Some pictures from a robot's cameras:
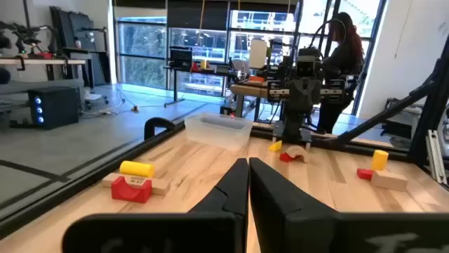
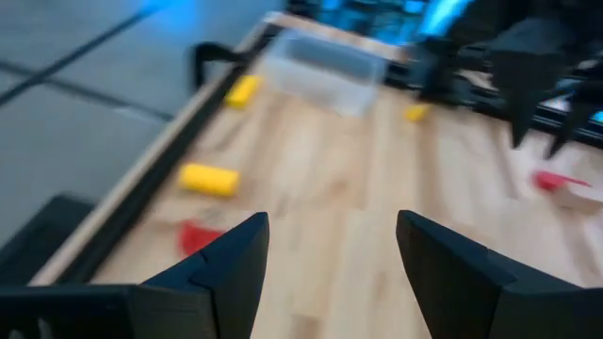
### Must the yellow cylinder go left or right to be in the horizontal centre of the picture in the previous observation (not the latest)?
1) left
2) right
2

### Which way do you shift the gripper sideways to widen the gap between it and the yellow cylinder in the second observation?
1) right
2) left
1

